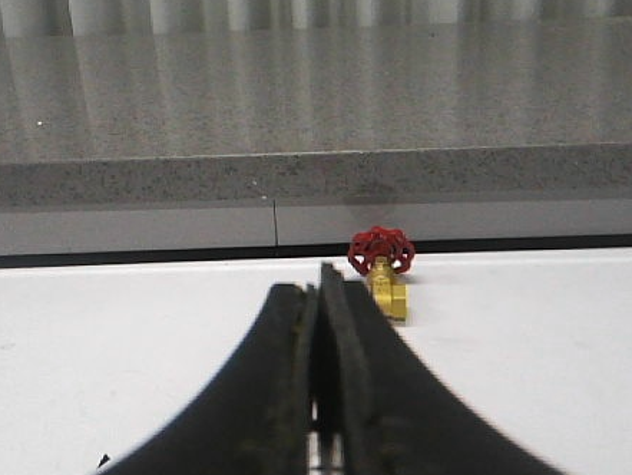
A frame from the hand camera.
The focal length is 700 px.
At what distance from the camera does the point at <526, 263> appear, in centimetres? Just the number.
58.8

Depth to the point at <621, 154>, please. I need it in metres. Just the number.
0.561

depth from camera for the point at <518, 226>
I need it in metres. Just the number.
0.604

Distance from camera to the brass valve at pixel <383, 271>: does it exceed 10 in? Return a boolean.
true

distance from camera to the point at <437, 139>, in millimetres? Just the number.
579

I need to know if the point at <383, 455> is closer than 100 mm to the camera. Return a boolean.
true

